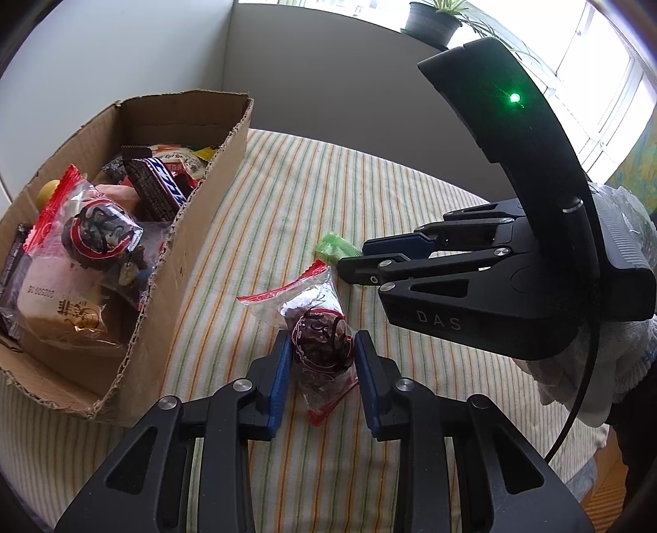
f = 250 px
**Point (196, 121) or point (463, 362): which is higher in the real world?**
point (196, 121)

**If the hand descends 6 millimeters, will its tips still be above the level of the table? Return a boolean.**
true

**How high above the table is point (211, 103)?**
around 51 millimeters

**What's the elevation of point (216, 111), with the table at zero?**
around 43 millimeters

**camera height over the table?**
around 141 millimeters

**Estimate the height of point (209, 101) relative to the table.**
around 53 millimeters

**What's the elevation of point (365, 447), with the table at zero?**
around 0 millimeters

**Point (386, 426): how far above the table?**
around 69 millimeters

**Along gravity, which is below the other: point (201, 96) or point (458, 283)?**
point (201, 96)

